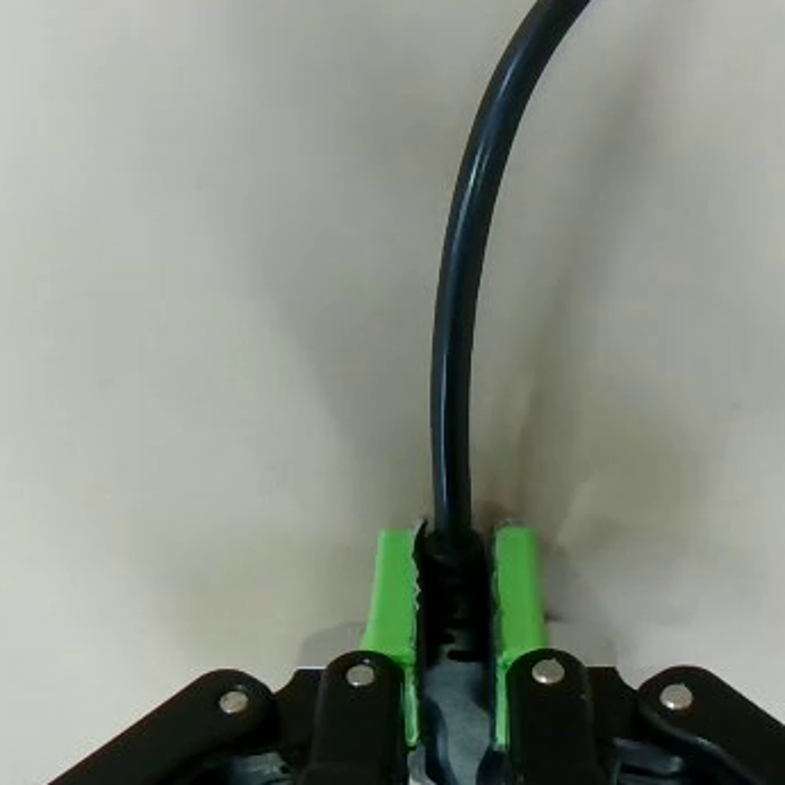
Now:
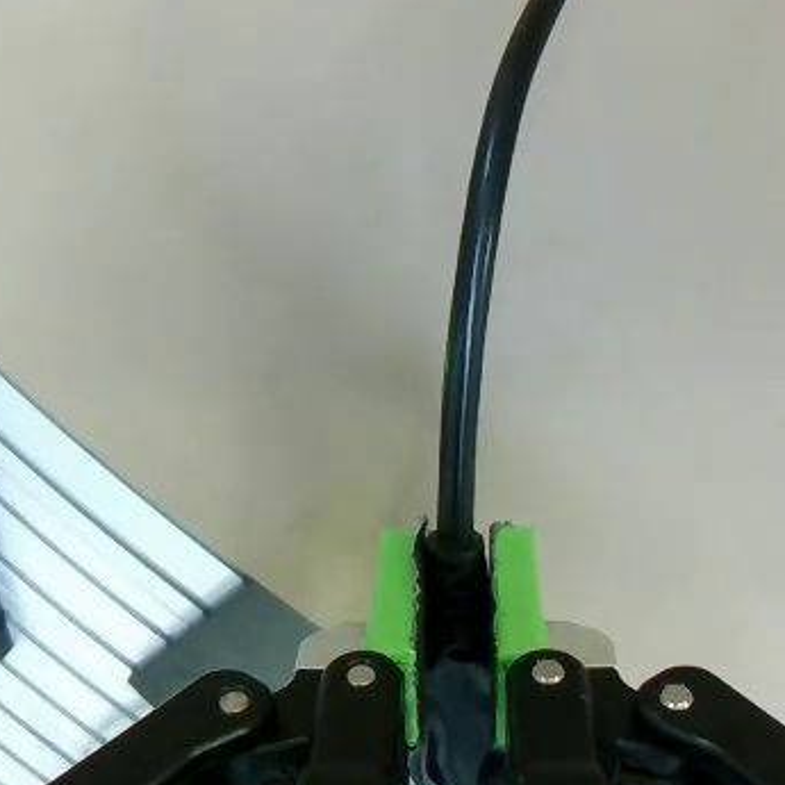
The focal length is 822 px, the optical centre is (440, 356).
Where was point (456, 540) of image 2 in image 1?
on the gripper
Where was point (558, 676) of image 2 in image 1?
on the gripper
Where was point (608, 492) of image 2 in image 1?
out of view
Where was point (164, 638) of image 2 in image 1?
out of view
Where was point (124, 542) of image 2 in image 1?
out of view
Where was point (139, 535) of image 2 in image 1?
out of view
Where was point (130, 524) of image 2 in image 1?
out of view
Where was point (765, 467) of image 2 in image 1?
out of view
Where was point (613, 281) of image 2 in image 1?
out of view
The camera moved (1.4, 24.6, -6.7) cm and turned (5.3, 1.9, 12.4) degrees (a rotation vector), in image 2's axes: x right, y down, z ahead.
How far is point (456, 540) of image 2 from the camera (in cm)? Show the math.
Match in image 1: it moves with the camera, so can't triangulate
Depth by eye ≈ 13.4 cm
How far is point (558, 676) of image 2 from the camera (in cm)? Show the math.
Match in image 1: it moves with the camera, so can't triangulate
Depth by eye ≈ 9.9 cm
